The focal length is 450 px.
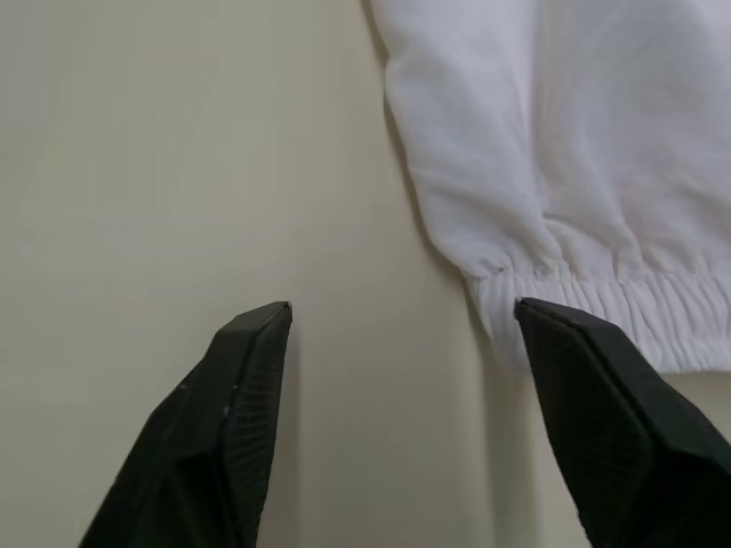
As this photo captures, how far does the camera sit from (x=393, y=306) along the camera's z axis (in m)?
0.11

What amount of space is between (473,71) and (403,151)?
26mm

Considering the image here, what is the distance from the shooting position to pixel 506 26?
0.12 meters

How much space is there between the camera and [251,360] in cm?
7.2

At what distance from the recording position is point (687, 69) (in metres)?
0.11

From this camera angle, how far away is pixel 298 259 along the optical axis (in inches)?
4.44

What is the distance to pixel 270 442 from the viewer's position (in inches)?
3.16

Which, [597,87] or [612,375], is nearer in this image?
[612,375]

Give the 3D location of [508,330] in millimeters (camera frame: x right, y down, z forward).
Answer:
(35, 13, 105)

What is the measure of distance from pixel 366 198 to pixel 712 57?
0.09m

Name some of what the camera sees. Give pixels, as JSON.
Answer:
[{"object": "elastic waistband", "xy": [617, 315]}]

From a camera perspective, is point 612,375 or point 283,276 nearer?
point 612,375

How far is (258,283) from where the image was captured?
0.361 ft

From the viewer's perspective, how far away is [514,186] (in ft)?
0.34

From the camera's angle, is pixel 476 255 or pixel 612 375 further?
pixel 476 255

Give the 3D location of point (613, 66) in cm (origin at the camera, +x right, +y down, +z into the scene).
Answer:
(6.4, -5.2, 11.2)

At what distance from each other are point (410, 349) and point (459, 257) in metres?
0.03

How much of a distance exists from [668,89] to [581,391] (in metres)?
0.09
